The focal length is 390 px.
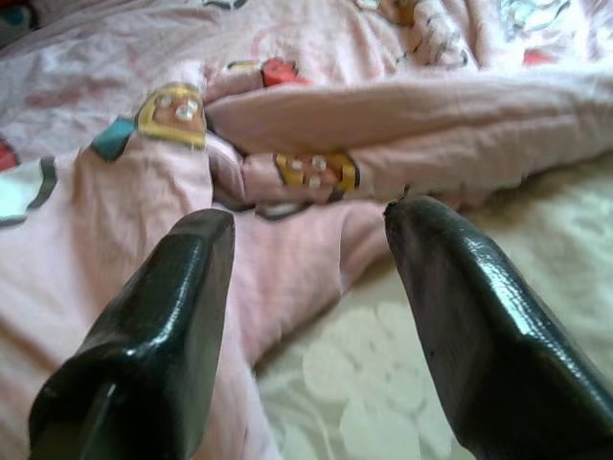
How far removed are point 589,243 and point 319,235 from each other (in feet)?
0.75

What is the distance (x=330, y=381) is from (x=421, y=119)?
0.22 m

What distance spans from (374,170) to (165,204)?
0.17m

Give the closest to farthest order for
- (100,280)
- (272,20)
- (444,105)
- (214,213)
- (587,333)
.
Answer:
(214,213)
(100,280)
(587,333)
(444,105)
(272,20)

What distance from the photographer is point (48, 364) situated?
0.19m

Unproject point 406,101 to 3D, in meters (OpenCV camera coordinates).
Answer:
(0.088, -0.105, 0.325)

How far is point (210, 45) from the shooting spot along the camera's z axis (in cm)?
51.3

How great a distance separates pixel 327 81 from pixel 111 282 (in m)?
0.35

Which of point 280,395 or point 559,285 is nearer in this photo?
point 280,395

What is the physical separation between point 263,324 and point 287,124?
0.18 meters

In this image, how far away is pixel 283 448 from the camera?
22.9 cm

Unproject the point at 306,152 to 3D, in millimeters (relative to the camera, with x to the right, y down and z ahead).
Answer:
(2, -64, 341)

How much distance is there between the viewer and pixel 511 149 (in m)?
0.33

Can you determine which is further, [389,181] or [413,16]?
[413,16]

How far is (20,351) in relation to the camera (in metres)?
0.20

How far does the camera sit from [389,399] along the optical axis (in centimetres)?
25.1

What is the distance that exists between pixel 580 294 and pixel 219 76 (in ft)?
1.19

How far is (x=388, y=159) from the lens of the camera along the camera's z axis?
324mm

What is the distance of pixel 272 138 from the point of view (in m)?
0.35

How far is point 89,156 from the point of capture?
28.9cm

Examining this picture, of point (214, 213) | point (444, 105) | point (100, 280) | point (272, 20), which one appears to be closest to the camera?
point (214, 213)

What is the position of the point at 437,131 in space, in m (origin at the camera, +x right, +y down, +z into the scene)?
(0.114, -0.079, 0.325)

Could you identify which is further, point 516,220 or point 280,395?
point 516,220
